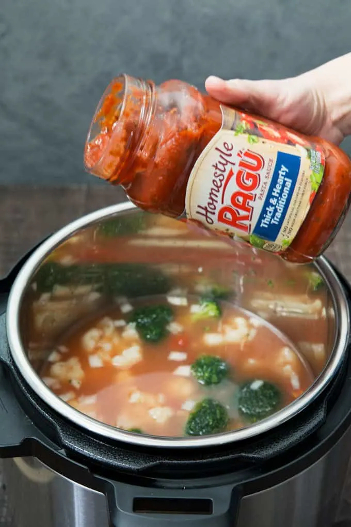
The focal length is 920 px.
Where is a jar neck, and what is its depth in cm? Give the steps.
Location: (118, 128)
Edge pixels: (102, 178), (137, 79)
Span in the image = √((137 − 102)² + (178 − 79)²) = 105 px
Real span ≈ 6.7 cm
Distance = focal length × real span / span in the image = 920 × 6.7 / 105 = 58.7 cm
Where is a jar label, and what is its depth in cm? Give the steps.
Location: (254, 182)
Edge pixels: (185, 202), (324, 160)
Span in the image = √((324 − 185)² + (202 − 160)²) = 145 px
Real span ≈ 9.2 cm
Distance = focal length × real span / span in the image = 920 × 9.2 / 145 = 58.4 cm
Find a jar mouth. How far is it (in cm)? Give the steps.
Location: (105, 126)
Edge pixels: (91, 173), (120, 75)
Span in the image = √((120 − 91)² + (173 − 75)²) = 102 px
Real span ≈ 6.7 cm
Distance = focal length × real span / span in the image = 920 × 6.7 / 102 = 60.4 cm
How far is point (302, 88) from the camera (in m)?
0.732
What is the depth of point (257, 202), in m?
0.585
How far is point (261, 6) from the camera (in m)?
0.903
